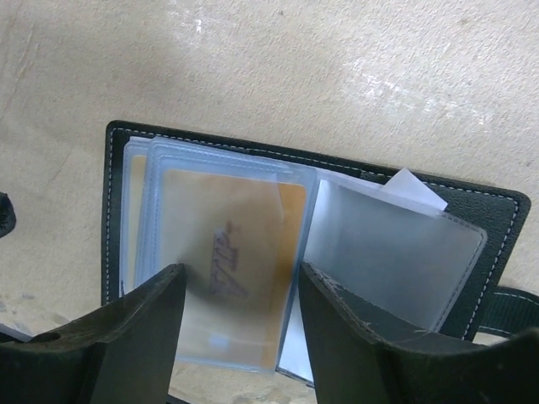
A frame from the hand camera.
[request] Would cropping away the right half of the photo leave the part of the black card holder at (494,207) in it?
[reply] no
[request] Which way should the camera pan to push the strap at (519,310) further from the centre of the view, right or left?
[reply] left
